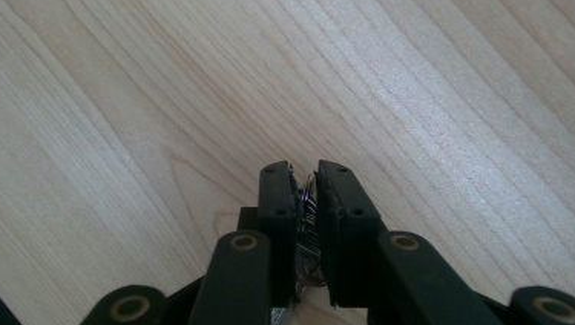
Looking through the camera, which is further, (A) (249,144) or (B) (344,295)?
(A) (249,144)

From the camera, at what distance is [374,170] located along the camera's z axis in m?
0.120

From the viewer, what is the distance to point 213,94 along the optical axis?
4.87 inches

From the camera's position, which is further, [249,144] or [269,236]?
[249,144]

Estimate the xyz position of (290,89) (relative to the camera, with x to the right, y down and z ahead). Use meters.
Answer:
(0.001, -0.026, 0.121)

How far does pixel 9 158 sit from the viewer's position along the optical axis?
0.437ft

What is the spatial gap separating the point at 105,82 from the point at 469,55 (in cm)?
13.3

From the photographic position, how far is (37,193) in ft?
0.436

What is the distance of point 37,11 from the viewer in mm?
129

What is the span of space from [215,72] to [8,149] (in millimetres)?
94

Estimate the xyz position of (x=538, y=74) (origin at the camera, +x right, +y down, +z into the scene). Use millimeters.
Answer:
(83, -29, 113)

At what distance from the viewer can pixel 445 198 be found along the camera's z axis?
11.8cm

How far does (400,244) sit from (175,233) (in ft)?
0.291

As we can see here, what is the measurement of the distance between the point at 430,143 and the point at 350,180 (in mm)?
46

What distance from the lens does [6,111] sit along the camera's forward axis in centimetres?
13.2

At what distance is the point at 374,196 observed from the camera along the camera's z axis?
0.120 m

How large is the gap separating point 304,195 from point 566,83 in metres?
0.095

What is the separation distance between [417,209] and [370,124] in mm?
34

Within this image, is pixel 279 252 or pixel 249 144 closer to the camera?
pixel 279 252

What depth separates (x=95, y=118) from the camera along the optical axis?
0.422 feet

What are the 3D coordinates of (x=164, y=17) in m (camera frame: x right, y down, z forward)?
(-0.046, -0.054, 0.124)
